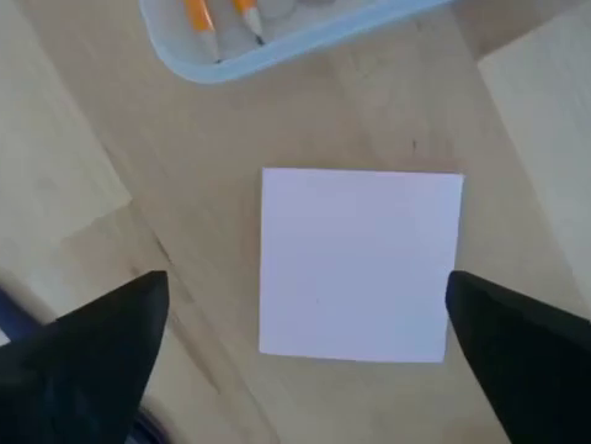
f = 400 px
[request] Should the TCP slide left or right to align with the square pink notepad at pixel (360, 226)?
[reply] right
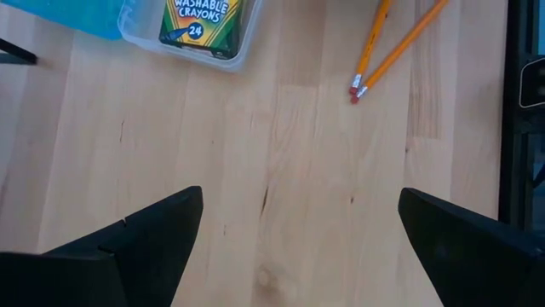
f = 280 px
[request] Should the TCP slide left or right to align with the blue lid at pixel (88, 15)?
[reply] left
